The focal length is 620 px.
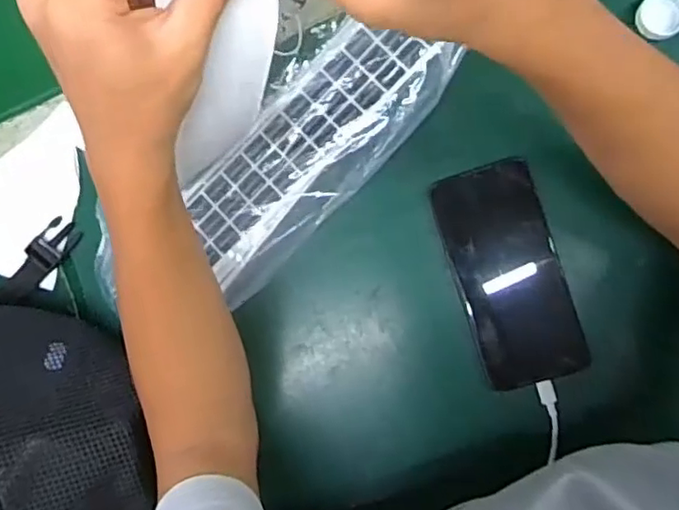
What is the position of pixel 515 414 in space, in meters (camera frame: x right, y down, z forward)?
(0.130, 0.118, 0.466)

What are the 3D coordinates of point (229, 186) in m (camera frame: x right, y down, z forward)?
(-0.087, -0.054, 0.482)

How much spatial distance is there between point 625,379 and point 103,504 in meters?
0.381

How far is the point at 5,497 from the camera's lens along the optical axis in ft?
1.290

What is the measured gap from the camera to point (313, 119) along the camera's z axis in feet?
1.552

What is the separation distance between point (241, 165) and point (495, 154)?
0.641 feet

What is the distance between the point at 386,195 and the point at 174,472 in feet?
0.842

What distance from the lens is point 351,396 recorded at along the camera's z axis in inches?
18.92

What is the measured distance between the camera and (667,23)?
452mm

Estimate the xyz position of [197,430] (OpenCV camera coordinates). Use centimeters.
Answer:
(-9.2, 11.3, 39.5)

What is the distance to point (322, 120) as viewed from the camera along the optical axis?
0.472m

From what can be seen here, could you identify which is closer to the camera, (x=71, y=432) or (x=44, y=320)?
(x=71, y=432)

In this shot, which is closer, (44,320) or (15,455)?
(15,455)

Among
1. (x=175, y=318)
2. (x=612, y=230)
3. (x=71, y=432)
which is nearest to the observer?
(x=175, y=318)

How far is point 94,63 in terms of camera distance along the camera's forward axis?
0.813ft

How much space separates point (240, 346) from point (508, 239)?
21.1cm

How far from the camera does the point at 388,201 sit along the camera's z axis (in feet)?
1.620

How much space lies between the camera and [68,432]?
0.412m

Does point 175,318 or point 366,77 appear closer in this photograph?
point 175,318

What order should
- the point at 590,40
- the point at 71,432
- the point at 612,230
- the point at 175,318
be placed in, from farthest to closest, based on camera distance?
the point at 612,230 > the point at 71,432 > the point at 175,318 > the point at 590,40

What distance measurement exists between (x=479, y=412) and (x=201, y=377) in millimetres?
214

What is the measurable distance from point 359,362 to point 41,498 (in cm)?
24.0

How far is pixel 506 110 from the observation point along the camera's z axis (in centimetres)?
46.5
